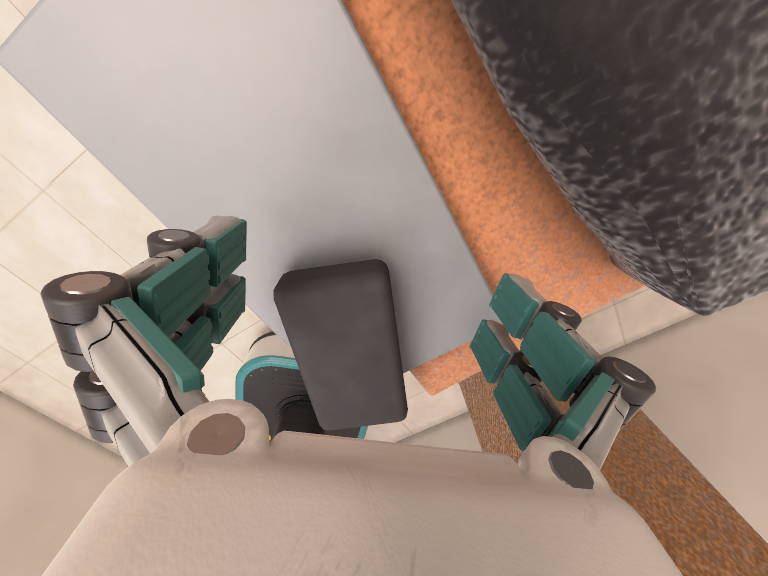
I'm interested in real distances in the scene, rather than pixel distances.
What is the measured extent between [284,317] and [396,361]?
77mm

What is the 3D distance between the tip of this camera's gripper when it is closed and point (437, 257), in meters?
0.065

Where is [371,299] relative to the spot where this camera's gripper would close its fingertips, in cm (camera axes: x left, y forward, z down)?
(0.2, 2.4, 0.5)

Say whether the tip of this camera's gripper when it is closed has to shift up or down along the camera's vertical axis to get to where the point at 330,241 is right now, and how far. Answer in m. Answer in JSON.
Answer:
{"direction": "up", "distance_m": 0.030}

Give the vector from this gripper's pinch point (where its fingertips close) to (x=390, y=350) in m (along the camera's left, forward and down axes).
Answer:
(-0.010, 0.044, 0.039)

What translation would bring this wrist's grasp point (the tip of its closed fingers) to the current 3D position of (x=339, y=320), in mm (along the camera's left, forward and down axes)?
(21, 30, 18)

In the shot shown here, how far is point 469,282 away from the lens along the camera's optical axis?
205mm

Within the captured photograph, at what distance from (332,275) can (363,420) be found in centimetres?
11.8

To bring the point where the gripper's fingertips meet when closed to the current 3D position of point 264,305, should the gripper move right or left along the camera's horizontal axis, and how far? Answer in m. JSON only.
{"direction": "left", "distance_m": 0.077}

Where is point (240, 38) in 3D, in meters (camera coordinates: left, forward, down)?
(0.066, 0.137, -0.115)

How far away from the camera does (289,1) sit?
0.132 metres

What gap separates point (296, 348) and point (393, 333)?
2.44 inches

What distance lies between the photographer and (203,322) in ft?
0.356

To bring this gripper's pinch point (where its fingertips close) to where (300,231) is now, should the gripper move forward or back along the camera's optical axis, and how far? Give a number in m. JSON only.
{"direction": "forward", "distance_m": 0.034}

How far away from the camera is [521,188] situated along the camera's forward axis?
0.609ft

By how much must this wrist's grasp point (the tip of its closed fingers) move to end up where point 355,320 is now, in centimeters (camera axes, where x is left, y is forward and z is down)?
(1.2, 3.1, 1.8)

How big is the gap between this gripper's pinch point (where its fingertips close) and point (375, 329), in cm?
4.2

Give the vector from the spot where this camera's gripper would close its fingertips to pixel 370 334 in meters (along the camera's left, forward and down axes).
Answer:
(0.003, 0.036, 0.027)

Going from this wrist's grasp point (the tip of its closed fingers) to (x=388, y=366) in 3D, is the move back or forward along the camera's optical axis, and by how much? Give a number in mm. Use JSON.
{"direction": "forward", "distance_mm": 50}

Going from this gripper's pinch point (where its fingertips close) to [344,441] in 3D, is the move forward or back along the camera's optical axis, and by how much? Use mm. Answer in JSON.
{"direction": "back", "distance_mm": 95}
